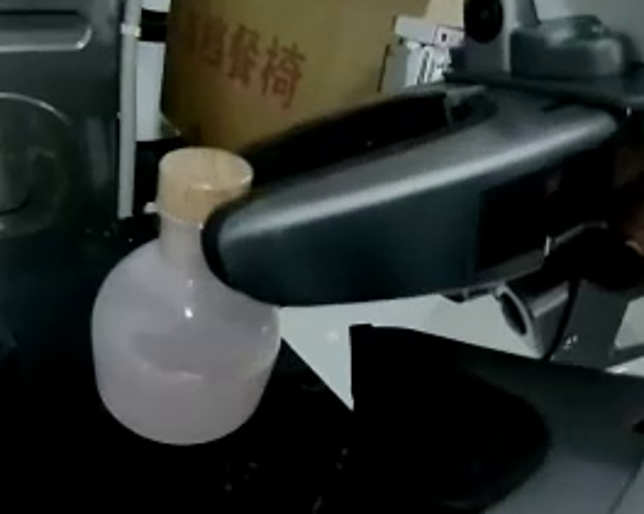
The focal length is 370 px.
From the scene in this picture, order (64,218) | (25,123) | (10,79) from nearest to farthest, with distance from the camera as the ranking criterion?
(10,79) → (25,123) → (64,218)

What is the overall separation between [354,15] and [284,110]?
0.531ft

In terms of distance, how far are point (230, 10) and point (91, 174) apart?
1.104ft

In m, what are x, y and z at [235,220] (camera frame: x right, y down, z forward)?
(-0.019, -0.008, 0.081)

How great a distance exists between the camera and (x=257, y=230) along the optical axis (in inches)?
3.15

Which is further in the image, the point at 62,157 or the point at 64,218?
the point at 64,218

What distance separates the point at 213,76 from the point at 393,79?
0.368 meters

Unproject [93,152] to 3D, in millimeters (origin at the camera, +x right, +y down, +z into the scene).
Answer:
(-300, -131, 412)

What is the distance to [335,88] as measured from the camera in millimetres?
424

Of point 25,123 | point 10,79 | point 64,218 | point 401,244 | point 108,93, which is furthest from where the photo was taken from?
point 64,218

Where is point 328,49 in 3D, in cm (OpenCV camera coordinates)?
(2.0, -24.5, 40.8)

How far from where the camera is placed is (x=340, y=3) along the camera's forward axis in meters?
0.373

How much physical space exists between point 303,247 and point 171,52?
75.4cm

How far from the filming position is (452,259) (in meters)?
0.083

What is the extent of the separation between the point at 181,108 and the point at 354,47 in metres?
0.443

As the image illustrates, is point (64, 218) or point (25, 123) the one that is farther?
point (64, 218)

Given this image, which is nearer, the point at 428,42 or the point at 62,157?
the point at 428,42

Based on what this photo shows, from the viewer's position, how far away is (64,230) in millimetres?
446

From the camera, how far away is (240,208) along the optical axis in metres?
0.082

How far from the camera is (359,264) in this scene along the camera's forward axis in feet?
0.274

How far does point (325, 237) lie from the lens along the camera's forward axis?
81mm

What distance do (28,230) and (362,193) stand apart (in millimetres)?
515

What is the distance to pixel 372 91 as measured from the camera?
1.309 feet
